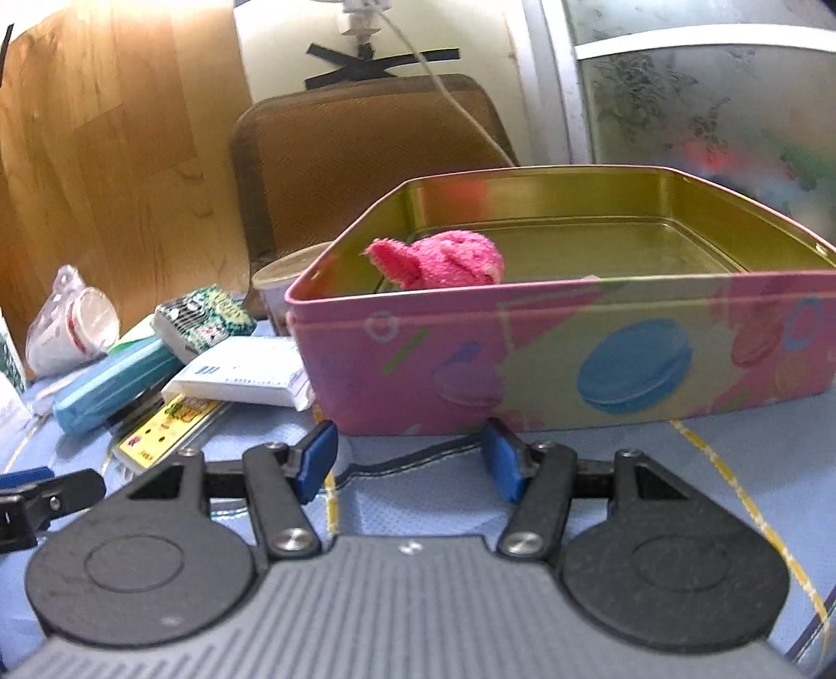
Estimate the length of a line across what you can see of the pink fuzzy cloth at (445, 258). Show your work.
Physical span: about 7.7 cm
Endpoints: (375, 264), (501, 255)
Span in the image = sqrt((501 - 375)^2 + (264 - 255)^2) = 126 px
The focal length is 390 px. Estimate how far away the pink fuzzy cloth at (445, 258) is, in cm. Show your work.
Distance from the camera = focal length * physical span / span in the image = 390 * 7.7 / 126 = 23.8 cm
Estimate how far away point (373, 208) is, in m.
0.281
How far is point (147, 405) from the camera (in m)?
0.203
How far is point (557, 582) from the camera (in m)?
0.048
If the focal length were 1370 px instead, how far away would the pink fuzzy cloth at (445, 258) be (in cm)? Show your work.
Distance from the camera = focal length * physical span / span in the image = 1370 * 7.7 / 126 = 83.7 cm
